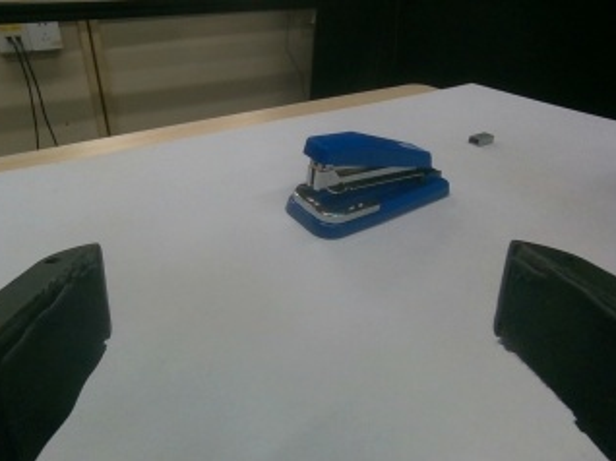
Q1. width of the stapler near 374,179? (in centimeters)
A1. 6.9 centimeters

